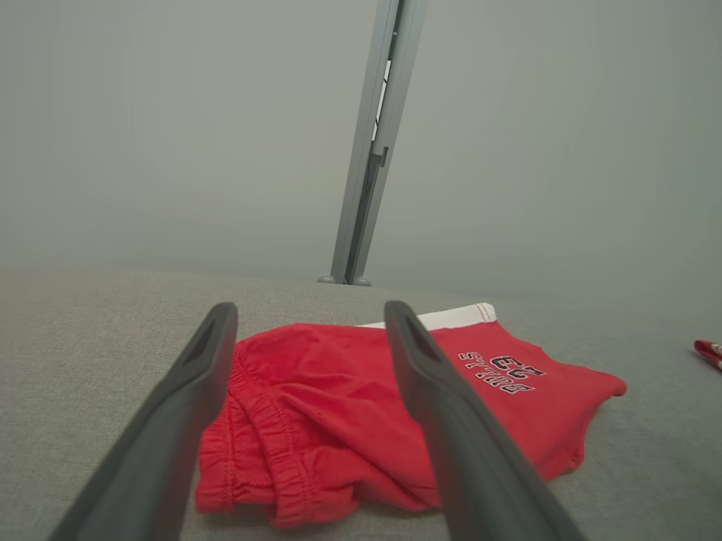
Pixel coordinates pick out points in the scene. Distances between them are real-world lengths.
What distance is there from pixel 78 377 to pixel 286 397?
15.6 cm

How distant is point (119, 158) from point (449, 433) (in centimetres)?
71.1

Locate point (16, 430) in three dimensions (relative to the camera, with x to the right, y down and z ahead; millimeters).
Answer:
(-199, 93, 182)

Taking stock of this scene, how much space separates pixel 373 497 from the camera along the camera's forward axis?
0.601 ft

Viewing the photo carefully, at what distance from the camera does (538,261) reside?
2.677ft

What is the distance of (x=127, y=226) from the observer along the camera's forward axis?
2.096 ft

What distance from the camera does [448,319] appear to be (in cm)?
37.7

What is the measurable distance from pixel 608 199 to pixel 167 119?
83.0 centimetres

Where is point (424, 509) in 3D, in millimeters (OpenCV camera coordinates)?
(35, 130, 198)

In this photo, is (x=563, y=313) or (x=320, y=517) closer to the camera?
(x=320, y=517)

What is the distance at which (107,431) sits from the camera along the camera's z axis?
7.65 inches

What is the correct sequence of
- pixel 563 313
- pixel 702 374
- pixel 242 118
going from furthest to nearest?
pixel 242 118, pixel 563 313, pixel 702 374

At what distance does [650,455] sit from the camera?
0.274 meters

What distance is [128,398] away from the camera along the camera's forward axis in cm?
21.9

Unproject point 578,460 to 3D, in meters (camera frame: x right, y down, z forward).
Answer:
(0.140, 0.123, 0.245)

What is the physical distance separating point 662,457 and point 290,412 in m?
0.274

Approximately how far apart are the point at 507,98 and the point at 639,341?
436mm

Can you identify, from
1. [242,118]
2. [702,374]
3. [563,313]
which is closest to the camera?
[702,374]

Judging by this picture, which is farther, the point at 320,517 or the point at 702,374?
the point at 702,374

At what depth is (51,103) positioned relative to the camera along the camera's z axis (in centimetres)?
53.5

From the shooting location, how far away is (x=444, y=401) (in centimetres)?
7.0

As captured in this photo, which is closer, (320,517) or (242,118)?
(320,517)

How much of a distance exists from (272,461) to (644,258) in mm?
942
